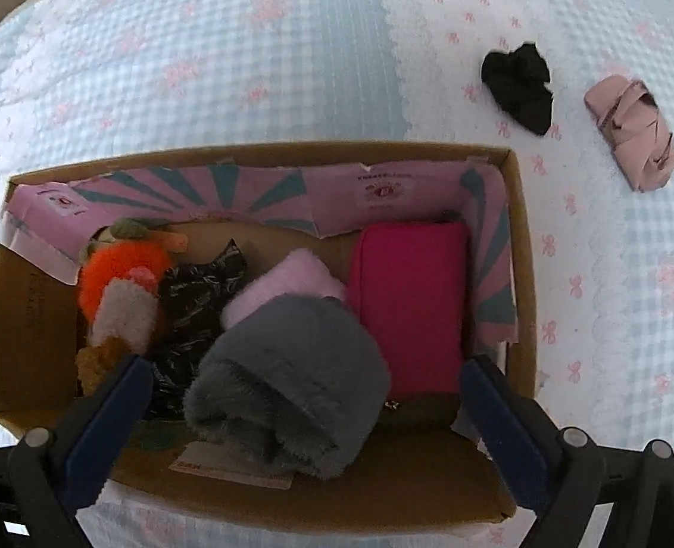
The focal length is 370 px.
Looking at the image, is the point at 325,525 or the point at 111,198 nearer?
the point at 325,525

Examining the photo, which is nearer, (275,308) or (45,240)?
(275,308)

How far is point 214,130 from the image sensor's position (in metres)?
0.264

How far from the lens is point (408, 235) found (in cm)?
19.6

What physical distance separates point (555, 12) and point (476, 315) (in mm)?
318

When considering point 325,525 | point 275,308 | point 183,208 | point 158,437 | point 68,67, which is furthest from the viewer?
point 68,67

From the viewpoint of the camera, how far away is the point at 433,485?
0.493 feet

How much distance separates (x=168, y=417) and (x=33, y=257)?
0.494 feet

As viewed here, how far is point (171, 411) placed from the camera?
0.706 feet

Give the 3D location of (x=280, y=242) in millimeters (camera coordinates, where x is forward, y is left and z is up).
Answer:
(240, 37, 21)

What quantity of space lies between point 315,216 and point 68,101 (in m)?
0.340

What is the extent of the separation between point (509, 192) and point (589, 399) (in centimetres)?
17.0

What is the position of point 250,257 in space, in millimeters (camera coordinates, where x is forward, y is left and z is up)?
(240, 58, 11)

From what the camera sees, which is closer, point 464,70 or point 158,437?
point 158,437

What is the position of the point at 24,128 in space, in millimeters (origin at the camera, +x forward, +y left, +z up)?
(299, 383, 176)

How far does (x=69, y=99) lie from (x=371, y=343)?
408mm

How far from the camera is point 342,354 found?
15.6 cm

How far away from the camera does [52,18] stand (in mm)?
333

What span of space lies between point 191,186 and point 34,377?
0.187 metres

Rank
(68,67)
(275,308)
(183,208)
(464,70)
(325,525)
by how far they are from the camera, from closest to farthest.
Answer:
(325,525) → (275,308) → (183,208) → (464,70) → (68,67)

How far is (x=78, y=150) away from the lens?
28.0cm

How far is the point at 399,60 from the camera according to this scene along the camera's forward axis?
0.837ft

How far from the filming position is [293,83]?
0.263 m
